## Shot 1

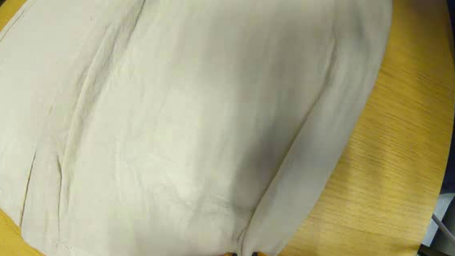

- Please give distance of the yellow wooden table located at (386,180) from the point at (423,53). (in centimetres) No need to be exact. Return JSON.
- {"value_cm": 11}
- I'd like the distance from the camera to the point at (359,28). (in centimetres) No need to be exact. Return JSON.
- {"value_cm": 15}
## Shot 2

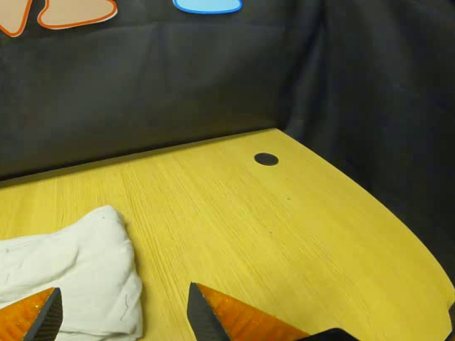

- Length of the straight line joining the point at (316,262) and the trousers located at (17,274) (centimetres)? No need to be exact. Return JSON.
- {"value_cm": 41}
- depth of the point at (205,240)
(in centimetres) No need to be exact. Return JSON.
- {"value_cm": 39}
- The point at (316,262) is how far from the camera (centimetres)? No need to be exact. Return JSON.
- {"value_cm": 37}
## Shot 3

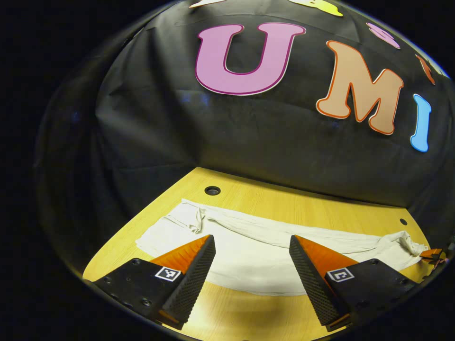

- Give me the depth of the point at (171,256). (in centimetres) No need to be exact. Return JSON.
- {"value_cm": 10}
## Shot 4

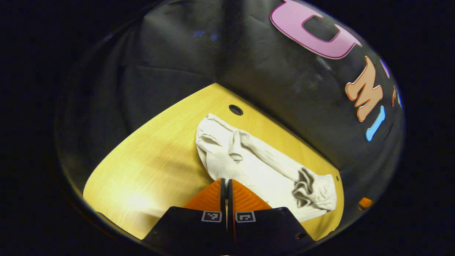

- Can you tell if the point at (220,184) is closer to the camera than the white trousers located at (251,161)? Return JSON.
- {"value": true}
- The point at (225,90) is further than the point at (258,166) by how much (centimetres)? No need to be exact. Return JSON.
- {"value_cm": 18}
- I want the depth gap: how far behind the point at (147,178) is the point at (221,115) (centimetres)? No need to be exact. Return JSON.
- {"value_cm": 18}
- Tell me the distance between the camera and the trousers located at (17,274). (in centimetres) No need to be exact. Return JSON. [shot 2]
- {"value_cm": 23}
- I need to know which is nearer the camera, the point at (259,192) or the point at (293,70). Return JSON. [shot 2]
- {"value": "point at (259,192)"}
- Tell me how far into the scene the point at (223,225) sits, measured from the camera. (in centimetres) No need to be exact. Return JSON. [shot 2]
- {"value_cm": 42}
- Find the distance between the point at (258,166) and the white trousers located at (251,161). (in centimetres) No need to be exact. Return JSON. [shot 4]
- {"value_cm": 2}
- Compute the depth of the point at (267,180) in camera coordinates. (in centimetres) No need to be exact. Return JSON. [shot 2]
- {"value_cm": 54}
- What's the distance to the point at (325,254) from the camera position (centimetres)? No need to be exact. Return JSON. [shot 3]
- {"value_cm": 8}
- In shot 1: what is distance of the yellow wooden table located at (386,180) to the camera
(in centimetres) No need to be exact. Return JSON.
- {"value_cm": 13}
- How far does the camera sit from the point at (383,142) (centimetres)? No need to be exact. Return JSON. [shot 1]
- {"value_cm": 13}
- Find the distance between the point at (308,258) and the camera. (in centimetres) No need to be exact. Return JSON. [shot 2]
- {"value_cm": 37}
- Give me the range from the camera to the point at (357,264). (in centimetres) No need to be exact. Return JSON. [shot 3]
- {"value_cm": 5}
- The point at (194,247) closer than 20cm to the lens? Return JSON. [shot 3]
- {"value": true}
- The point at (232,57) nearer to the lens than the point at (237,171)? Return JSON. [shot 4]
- {"value": false}
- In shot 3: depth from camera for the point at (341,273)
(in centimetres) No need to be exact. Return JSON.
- {"value_cm": 5}
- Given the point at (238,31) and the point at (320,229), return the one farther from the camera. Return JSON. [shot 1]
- {"value": "point at (238,31)"}
